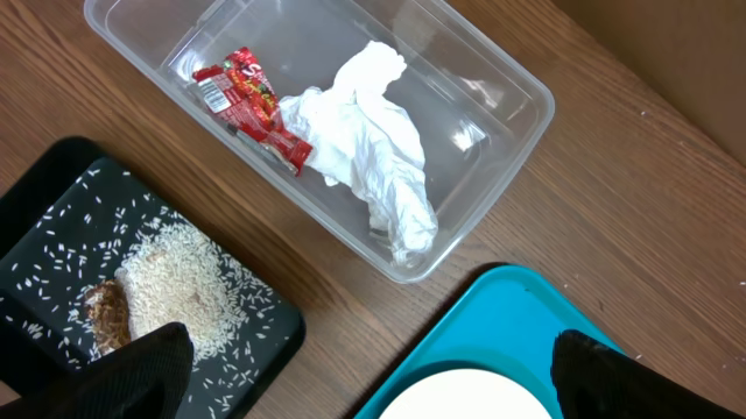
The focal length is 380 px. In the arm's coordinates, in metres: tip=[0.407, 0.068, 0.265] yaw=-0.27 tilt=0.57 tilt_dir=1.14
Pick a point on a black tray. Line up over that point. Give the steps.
Black tray: at (63, 199)
Going straight down, the gripper lands at: (344, 276)
Gap right in the picture: about -0.262 m
Gap up in the picture: about 0.071 m
Picture right, in the arm's axes = (cos(yaw), sin(yaw)) = (cos(-0.27), sin(-0.27)) = (0.964, -0.267)
Picture up, in the arm's axes = (-sin(yaw), cos(yaw)) = (0.267, 0.964)
Move = gap right * picture right + gap up * picture up = -0.262 * (0.964, -0.267) + 0.071 * (0.267, 0.964) = (-0.234, 0.138) m
New position = tip + move = (0.407, 0.068) + (-0.234, 0.138) = (0.173, 0.206) m
Length of the move = sqrt((-0.234)^2 + 0.138^2) = 0.272 m
Lined up before the move (within 0.02 m)? 0.272 >= 0.02, so no
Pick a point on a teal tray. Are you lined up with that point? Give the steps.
Teal tray: at (493, 335)
Going straight down, the gripper lands at: (344, 276)
Gap right in the picture: about 0.146 m
Gap up in the picture: about -0.058 m
Picture right, in the arm's axes = (cos(yaw), sin(yaw)) = (cos(-0.27), sin(-0.27)) = (0.964, -0.267)
Picture up, in the arm's axes = (-sin(yaw), cos(yaw)) = (0.267, 0.964)
Move = gap right * picture right + gap up * picture up = 0.146 * (0.964, -0.267) + (-0.058) * (0.267, 0.964) = (0.125, -0.095) m
New position = tip + move = (0.407, 0.068) + (0.125, -0.095) = (0.532, -0.027) m
Length of the move = sqrt(0.125^2 + (-0.095)^2) = 0.157 m
Lined up (within 0.02 m)? 0.157 >= 0.02, so no
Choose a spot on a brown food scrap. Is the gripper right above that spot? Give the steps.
Brown food scrap: at (107, 310)
Going straight down, the gripper lands at: (344, 276)
Gap right in the picture: about -0.205 m
Gap up in the picture: about -0.028 m
Picture right, in the arm's axes = (cos(yaw), sin(yaw)) = (cos(-0.27), sin(-0.27)) = (0.964, -0.267)
Picture up, in the arm's axes = (-sin(yaw), cos(yaw)) = (0.267, 0.964)
Move = gap right * picture right + gap up * picture up = -0.205 * (0.964, -0.267) + (-0.028) * (0.267, 0.964) = (-0.205, 0.028) m
New position = tip + move = (0.407, 0.068) + (-0.205, 0.028) = (0.202, 0.096) m
Length of the move = sqrt((-0.205)^2 + 0.028^2) = 0.207 m
Lined up (within 0.02 m)? 0.207 >= 0.02, so no
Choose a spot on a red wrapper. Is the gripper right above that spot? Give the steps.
Red wrapper: at (239, 97)
Going straight down, the gripper lands at: (344, 276)
Gap right in the picture: about -0.100 m
Gap up in the picture: about 0.165 m
Picture right, in the arm's axes = (cos(yaw), sin(yaw)) = (cos(-0.27), sin(-0.27)) = (0.964, -0.267)
Picture up, in the arm's axes = (-sin(yaw), cos(yaw)) = (0.267, 0.964)
Move = gap right * picture right + gap up * picture up = -0.100 * (0.964, -0.267) + 0.165 * (0.267, 0.964) = (-0.052, 0.186) m
New position = tip + move = (0.407, 0.068) + (-0.052, 0.186) = (0.355, 0.254) m
Length of the move = sqrt((-0.052)^2 + 0.186^2) = 0.193 m
Lined up (within 0.02 m)? 0.193 >= 0.02, so no
